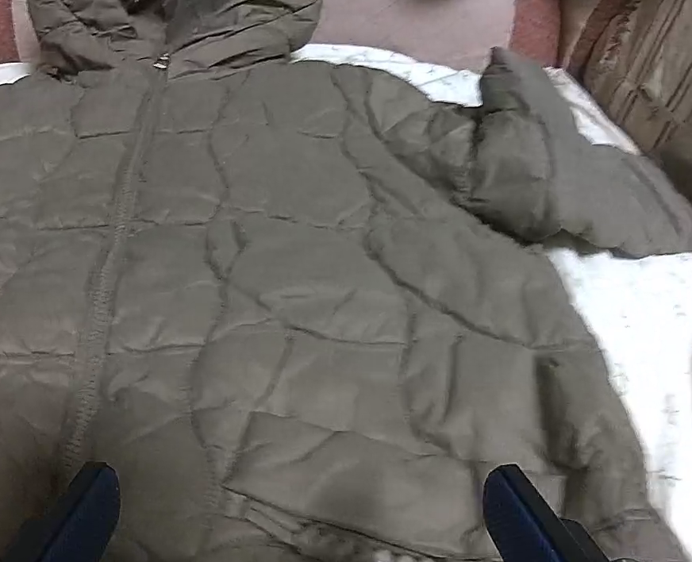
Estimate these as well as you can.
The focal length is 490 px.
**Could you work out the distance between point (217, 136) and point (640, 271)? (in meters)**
0.350 m

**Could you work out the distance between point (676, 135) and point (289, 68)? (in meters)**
0.449 m

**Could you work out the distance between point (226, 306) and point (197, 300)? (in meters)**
0.015 m

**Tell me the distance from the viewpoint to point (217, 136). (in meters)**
0.332 m

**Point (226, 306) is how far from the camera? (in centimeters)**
22.6 cm

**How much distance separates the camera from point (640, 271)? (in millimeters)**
354 mm

